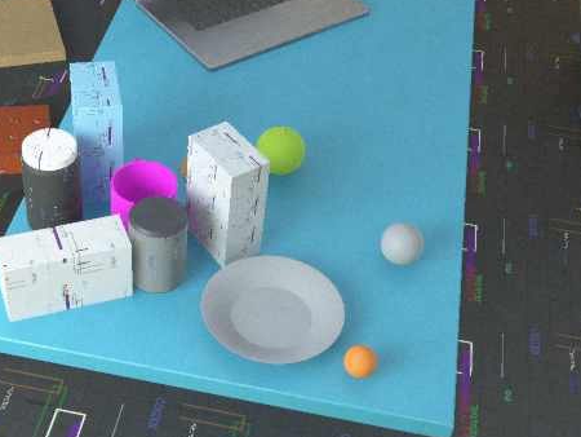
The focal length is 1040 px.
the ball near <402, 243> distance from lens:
1.38 m
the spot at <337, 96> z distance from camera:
1.68 m
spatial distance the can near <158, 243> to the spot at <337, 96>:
0.53 m
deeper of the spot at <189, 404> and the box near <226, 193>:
the spot at <189, 404>
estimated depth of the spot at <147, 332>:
1.29 m
